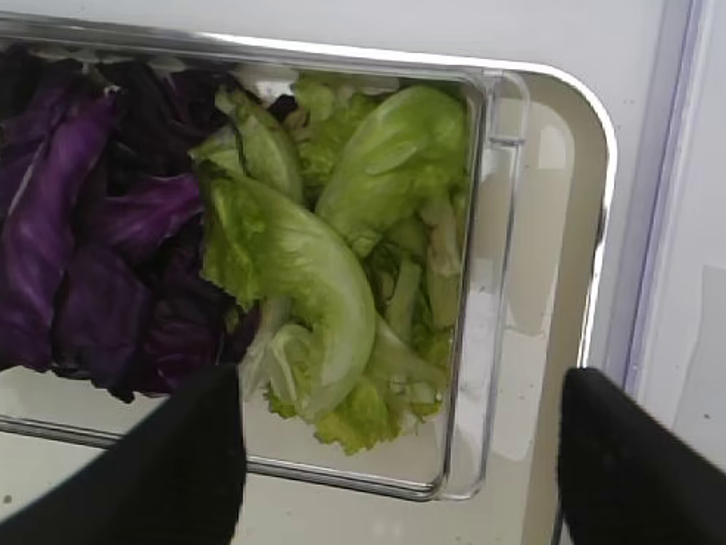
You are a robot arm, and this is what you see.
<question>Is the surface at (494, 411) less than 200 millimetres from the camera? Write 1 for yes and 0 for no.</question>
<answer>0</answer>
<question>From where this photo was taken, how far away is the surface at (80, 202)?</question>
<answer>253 millimetres</answer>
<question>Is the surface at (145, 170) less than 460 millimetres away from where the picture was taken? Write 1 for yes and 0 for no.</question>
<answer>1</answer>
